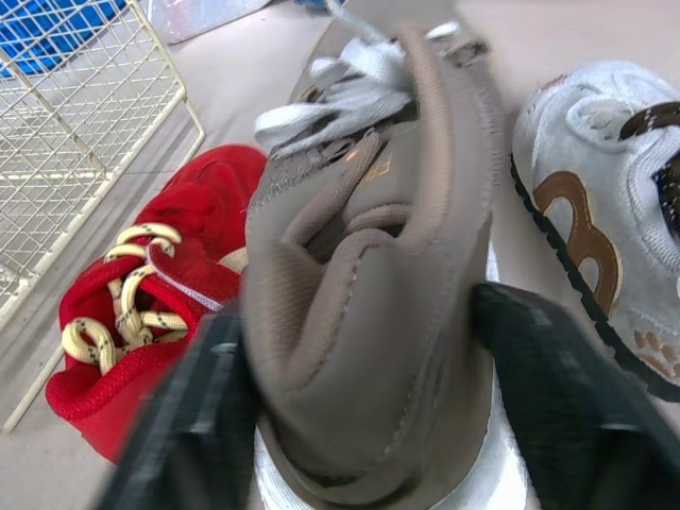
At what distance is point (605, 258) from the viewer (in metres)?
0.140

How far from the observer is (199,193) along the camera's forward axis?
192 mm

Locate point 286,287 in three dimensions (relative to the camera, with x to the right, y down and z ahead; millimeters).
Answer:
(-9, 5, 69)

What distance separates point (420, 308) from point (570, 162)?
118mm

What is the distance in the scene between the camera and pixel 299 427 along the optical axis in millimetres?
67

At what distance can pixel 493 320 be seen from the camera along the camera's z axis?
0.265 ft

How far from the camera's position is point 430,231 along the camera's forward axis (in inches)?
3.30

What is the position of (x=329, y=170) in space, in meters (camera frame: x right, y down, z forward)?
(-0.003, -0.024, 0.112)

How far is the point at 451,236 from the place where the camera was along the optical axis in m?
0.085

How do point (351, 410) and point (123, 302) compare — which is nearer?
point (351, 410)

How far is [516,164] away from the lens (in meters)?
0.193

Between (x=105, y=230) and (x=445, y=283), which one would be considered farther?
(x=105, y=230)

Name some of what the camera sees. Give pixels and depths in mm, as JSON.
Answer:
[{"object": "white shoe", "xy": [605, 201], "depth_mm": 137}]

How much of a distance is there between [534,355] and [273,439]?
47 mm

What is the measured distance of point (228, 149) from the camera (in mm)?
218

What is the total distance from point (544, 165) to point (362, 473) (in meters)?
0.148

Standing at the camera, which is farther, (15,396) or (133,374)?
(15,396)

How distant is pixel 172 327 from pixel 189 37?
0.372 meters
